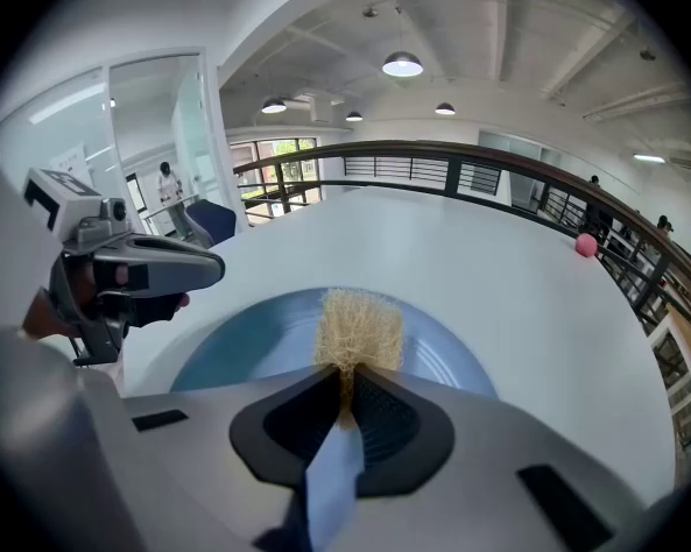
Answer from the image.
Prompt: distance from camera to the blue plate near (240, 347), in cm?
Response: 15.2 cm.

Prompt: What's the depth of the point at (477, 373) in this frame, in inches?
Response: 4.1 in.

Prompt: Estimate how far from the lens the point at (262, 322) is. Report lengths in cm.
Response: 16.8 cm.

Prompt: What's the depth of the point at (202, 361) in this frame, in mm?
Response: 126 mm.

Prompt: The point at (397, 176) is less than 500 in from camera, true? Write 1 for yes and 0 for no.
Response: 1

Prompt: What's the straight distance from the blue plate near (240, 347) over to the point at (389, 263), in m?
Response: 0.236 m.

